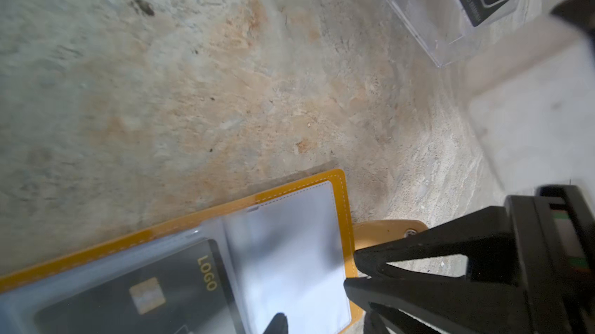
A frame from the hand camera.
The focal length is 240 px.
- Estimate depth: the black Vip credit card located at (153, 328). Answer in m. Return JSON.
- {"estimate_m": 0.092}
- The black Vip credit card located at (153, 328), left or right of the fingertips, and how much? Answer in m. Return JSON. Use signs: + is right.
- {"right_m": -0.068}
